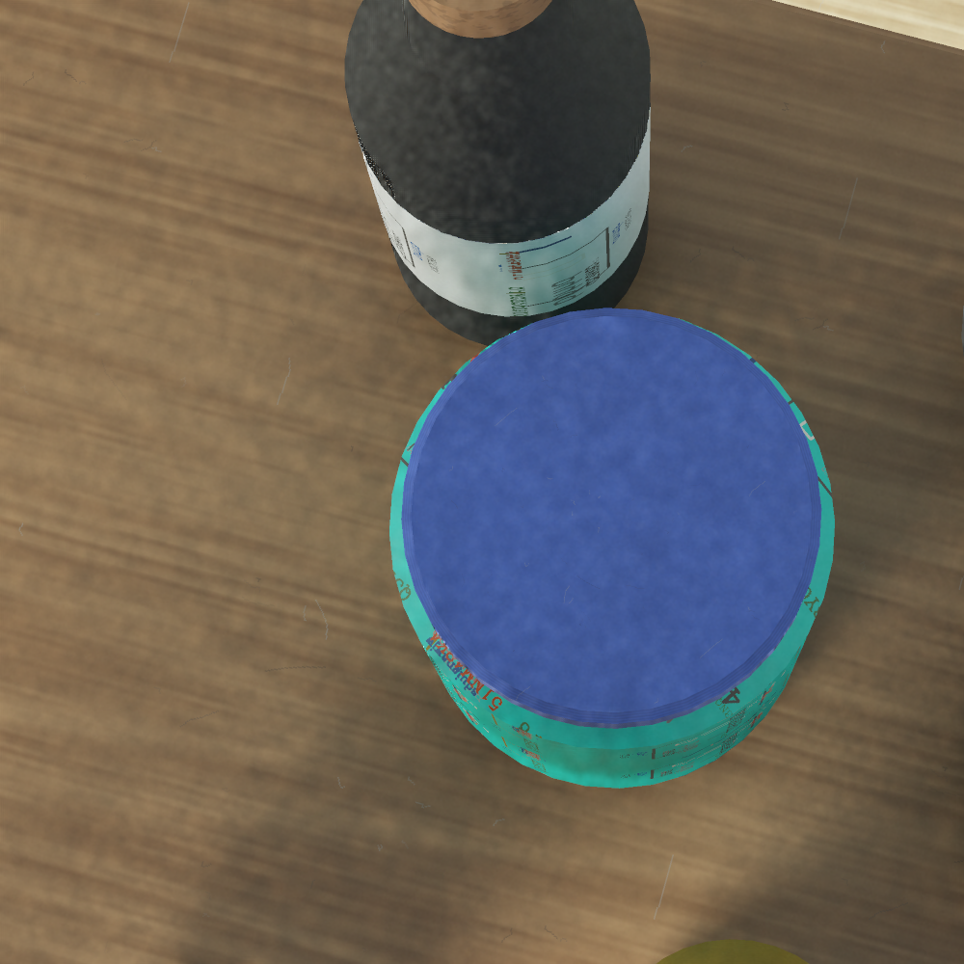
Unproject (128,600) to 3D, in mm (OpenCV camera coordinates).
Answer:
(-81, 27, 838)

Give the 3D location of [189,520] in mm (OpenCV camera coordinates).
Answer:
(-68, 9, 840)

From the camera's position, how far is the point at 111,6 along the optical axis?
0.859 metres

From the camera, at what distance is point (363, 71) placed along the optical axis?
0.699 m

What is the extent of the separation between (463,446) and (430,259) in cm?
8.1

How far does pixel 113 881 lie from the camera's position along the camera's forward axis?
82.9 cm

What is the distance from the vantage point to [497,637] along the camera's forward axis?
0.692m

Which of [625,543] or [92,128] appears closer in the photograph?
[625,543]

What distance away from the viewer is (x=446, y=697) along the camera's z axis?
2.729 feet

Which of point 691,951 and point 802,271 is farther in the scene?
point 802,271

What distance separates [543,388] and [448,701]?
0.494 ft

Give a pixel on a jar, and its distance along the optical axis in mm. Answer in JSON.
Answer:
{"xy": [612, 544], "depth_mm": 694}

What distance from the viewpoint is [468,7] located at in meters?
0.617

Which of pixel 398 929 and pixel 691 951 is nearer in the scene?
pixel 691 951

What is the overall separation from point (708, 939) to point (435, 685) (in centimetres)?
8.4

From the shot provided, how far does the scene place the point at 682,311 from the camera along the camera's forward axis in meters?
0.843

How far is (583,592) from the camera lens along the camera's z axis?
27.26 inches

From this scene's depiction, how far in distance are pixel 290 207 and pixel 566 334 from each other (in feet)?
0.545
